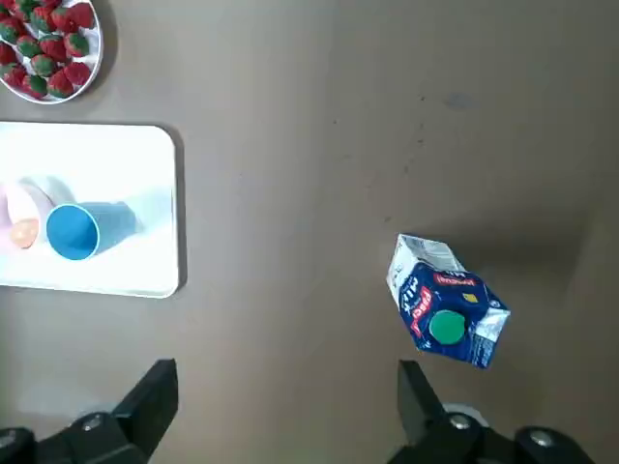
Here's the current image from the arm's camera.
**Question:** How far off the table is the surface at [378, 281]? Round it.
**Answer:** 0.00 meters

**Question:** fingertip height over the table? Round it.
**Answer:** 0.40 meters

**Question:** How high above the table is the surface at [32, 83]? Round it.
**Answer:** 0.03 meters

